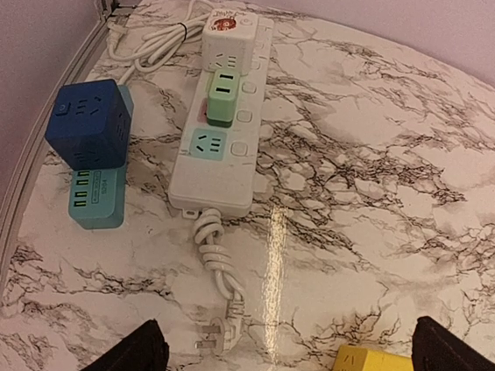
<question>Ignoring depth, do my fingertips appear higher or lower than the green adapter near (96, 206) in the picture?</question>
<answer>In the picture, the fingertips appear lower than the green adapter near (96, 206).</answer>
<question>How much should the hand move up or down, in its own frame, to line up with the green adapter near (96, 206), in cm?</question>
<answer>Move 2.5 centimeters down.</answer>
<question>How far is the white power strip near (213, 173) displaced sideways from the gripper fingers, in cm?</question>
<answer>6.9 centimeters left, approximately.</answer>
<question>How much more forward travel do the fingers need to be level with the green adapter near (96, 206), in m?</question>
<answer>It's 0.139 meters.</answer>
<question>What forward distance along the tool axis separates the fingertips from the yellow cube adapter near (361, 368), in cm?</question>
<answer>Approx. 5.8 centimeters.</answer>
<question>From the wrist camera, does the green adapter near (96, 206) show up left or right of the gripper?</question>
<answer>Should be left.</answer>
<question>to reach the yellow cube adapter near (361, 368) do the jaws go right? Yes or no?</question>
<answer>yes</answer>
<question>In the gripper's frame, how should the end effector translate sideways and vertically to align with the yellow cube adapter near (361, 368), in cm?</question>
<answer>Move 5.8 centimeters right and 12.7 centimeters down.</answer>
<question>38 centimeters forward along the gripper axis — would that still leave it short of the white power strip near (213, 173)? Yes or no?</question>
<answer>no</answer>
